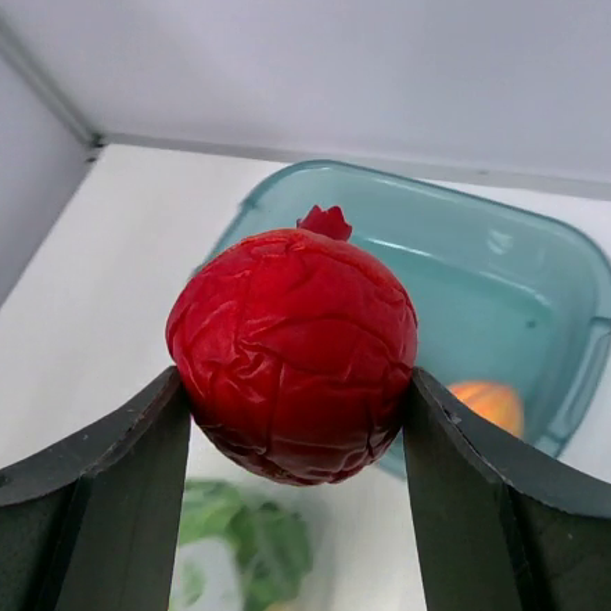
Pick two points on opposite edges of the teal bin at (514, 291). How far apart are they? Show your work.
Physical size ≈ 35.5 cm
Edges: (276, 173), (603, 366)
Size in pixels = √((603 − 276)² + (366 − 173)²) = 380 px
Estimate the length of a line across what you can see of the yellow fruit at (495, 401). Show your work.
Physical size ≈ 5.1 cm
Edges: (463, 383), (523, 417)
Size in pixels = √((523 − 463)² + (417 − 383)²) = 69 px
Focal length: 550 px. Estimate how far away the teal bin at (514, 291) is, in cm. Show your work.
Depth = focal length × physical size / size in pixels = 550 × 35.5 / 380 = 51.4 cm
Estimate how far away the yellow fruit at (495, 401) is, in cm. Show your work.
Depth = focal length × physical size / size in pixels = 550 × 5.1 / 69 = 40.7 cm
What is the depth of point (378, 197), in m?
0.548
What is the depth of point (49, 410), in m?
0.614
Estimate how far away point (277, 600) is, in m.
0.376
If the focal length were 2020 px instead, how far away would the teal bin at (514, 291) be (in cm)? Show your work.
Depth = focal length × physical size / size in pixels = 2020 × 35.5 / 380 = 188.7 cm
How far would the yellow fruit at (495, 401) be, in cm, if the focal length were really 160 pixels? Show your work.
Depth = focal length × physical size / size in pixels = 160 × 5.1 / 69 = 11.8 cm
